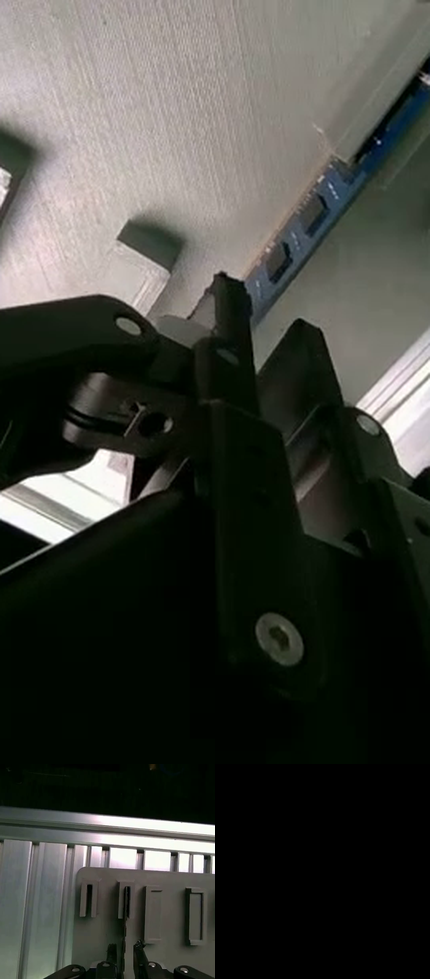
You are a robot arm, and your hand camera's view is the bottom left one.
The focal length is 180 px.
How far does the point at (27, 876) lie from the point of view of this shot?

Estimated at 19.6 cm.

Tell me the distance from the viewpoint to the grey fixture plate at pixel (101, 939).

Maybe 18.8 cm.

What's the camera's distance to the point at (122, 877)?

It's 19.3 cm away.

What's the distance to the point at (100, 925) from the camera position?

Somewhere near 18.9 cm.

